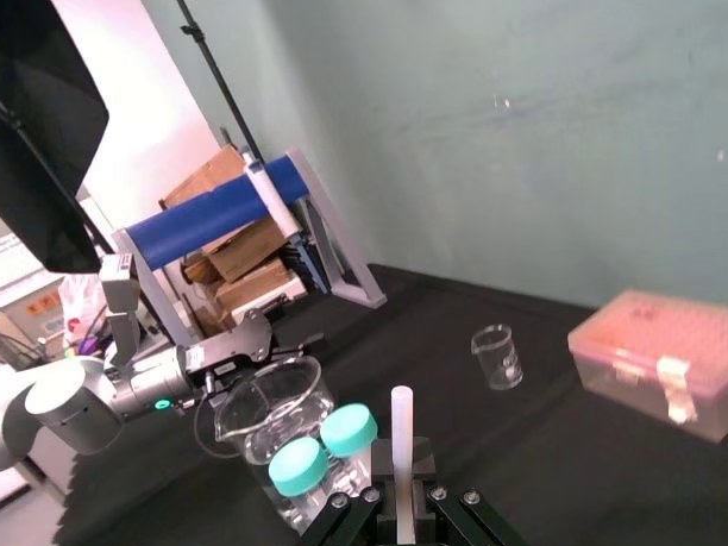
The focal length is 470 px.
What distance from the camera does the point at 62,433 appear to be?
473mm

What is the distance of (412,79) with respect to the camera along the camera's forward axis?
3.325 ft

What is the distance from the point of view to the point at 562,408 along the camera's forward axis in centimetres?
39.9

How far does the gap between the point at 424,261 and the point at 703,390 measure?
1.10 metres

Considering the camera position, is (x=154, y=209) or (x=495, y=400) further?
(x=154, y=209)

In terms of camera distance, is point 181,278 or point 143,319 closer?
point 143,319

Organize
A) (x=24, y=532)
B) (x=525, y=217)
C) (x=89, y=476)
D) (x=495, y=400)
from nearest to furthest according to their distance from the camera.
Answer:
(x=495, y=400) → (x=89, y=476) → (x=525, y=217) → (x=24, y=532)

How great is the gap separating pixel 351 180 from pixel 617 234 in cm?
90.6

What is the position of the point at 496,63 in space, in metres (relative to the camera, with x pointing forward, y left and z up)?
(0.805, -0.228, 0.360)

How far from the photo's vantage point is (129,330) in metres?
0.45

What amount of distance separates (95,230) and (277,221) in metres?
0.76

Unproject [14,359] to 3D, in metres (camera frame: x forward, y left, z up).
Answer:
(1.631, 1.214, -0.303)

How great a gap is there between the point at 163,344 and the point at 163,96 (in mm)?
1832

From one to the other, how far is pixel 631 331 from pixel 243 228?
68.27 inches

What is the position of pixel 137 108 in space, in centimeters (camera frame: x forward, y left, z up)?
(258.4, 123.7, 89.6)

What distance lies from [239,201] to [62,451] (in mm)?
2207

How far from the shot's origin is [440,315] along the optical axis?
2.116ft

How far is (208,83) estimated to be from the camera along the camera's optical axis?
91.49 inches

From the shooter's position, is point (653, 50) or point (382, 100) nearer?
point (653, 50)

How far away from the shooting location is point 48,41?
121.8 cm

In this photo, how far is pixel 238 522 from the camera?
43.4cm

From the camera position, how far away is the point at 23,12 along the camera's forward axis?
1.20 metres

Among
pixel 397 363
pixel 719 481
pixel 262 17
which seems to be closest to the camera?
pixel 719 481
